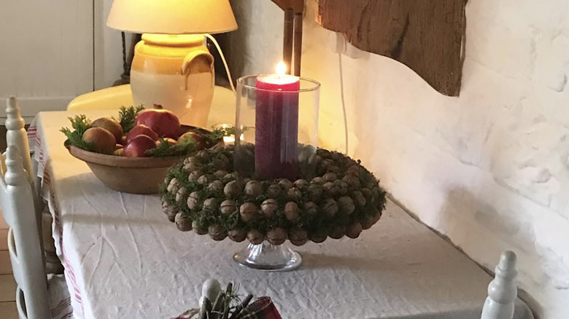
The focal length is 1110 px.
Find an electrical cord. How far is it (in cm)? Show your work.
Location: (343, 101)
Edge pixels: (339, 52), (347, 154)
Span in pixels = √((347 − 339)² + (154 − 52)²) = 102 px
True span ≈ 24.1 cm
Depth = focal length × true span / span in pixels = 1110 × 24.1 / 102 = 262.3 cm
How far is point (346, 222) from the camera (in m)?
1.908
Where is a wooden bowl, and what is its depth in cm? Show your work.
Location: (127, 170)
Edge pixels: (71, 154), (165, 176)
Span in pixels = √((165 − 71)² + (176 − 154)²) = 97 px
True span ≈ 19.8 cm
Depth = focal length × true span / span in pixels = 1110 × 19.8 / 97 = 226.6 cm
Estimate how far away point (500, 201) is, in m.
2.025
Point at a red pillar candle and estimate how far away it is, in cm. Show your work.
Location: (276, 127)
Edge pixels: (275, 178), (279, 73)
Span in pixels = √((279 − 275)² + (178 − 73)²) = 105 px
True span ≈ 19.0 cm
Depth = focal length × true span / span in pixels = 1110 × 19.0 / 105 = 200.9 cm
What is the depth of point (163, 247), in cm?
207.0
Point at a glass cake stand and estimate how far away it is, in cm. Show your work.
Location: (268, 257)
Edge pixels: (233, 255), (301, 259)
Span in pixels = √((301 − 233)² + (259 − 255)²) = 68 px
True span ≈ 12.4 cm
Depth = focal length × true span / span in pixels = 1110 × 12.4 / 68 = 202.4 cm
